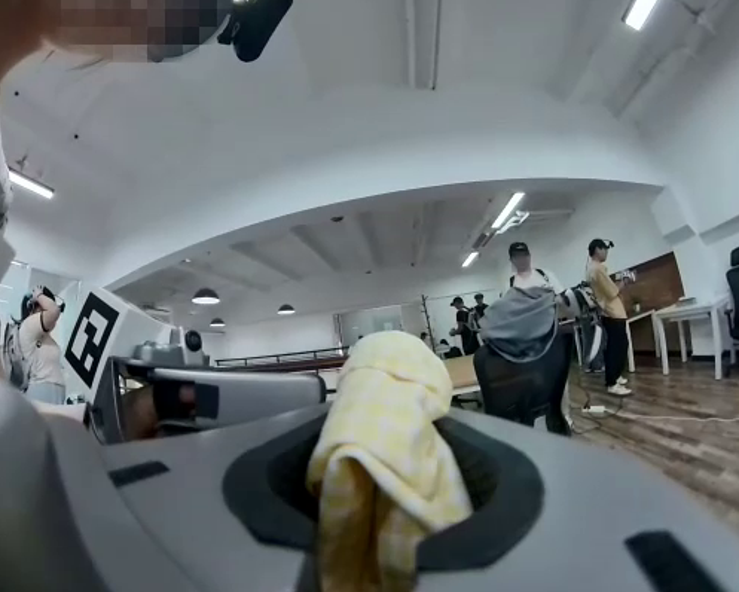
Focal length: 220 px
closer: the spot at pixel (504, 272) or the spot at pixel (400, 173) = the spot at pixel (400, 173)
point-to-point distance the spot at pixel (431, 167)–the spot at pixel (562, 146) = 1.25 m
camera range to the spot at pixel (381, 124) = 1.60 m
sensor-to-spot at pixel (385, 98) distance = 1.63 m
camera range to the spot at pixel (550, 122) = 1.36 m
